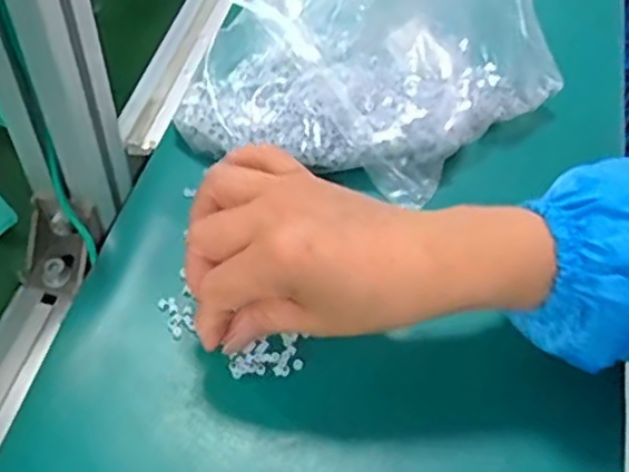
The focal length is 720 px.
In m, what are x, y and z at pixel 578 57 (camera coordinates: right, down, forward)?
(0.538, -0.364, 1.521)

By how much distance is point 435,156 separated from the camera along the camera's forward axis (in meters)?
0.462

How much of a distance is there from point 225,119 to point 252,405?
0.616ft

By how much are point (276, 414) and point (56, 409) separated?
0.114 m

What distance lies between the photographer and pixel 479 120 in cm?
49.9

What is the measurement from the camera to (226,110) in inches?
18.15

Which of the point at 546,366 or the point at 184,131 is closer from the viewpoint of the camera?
the point at 546,366

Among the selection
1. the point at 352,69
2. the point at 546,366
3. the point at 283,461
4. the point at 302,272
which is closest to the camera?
the point at 302,272

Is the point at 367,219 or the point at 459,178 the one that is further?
the point at 459,178

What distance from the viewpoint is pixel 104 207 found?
0.406 metres

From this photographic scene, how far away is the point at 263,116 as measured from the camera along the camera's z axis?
457 millimetres

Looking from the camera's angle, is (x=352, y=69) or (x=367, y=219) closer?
(x=367, y=219)

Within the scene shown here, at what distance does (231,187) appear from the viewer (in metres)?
0.351

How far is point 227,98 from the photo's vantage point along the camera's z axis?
1.531 ft

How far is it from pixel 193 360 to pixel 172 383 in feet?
0.056

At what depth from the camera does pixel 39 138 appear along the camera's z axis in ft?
1.197

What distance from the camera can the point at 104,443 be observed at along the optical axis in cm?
35.1

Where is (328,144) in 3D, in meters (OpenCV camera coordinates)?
(0.008, -0.057, 0.458)

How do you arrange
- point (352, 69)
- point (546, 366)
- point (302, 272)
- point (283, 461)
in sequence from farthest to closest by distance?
point (352, 69)
point (546, 366)
point (283, 461)
point (302, 272)

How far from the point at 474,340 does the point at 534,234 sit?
8.2 centimetres

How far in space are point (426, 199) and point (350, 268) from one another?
0.167 meters

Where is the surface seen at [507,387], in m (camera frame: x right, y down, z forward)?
(0.102, 0.082, 0.385)

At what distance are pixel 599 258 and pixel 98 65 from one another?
0.253 metres
